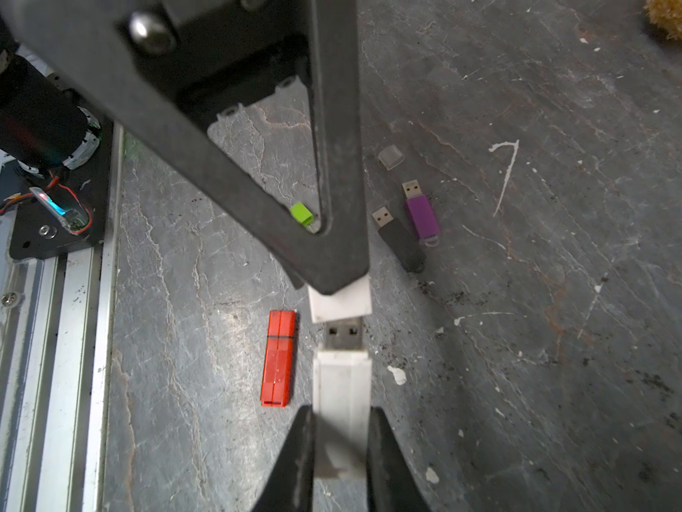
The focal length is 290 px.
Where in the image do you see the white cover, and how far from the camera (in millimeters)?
(339, 303), 82 millimeters

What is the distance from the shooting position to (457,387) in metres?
0.178

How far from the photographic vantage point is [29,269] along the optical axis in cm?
23.1

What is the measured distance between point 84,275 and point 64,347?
0.167 feet

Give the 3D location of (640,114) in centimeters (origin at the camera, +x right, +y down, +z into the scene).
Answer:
(24.4, -10.7, 23.2)

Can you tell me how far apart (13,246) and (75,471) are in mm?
169

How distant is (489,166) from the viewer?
0.227 m

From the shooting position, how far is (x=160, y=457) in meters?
0.179

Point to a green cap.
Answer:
(303, 212)

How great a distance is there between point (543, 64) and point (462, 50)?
0.236 ft

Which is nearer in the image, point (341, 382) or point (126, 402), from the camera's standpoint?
point (341, 382)

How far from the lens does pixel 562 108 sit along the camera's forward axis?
240 mm

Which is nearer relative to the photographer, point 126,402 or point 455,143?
point 126,402

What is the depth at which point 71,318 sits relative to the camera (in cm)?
21.6

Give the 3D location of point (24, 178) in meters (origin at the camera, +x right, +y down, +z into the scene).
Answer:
(-0.260, -0.060, 0.237)

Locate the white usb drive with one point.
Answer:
[340,386]

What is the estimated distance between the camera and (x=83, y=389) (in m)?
0.198

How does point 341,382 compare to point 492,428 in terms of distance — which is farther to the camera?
point 492,428

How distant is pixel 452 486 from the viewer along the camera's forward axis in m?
0.161

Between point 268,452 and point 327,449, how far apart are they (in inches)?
4.34
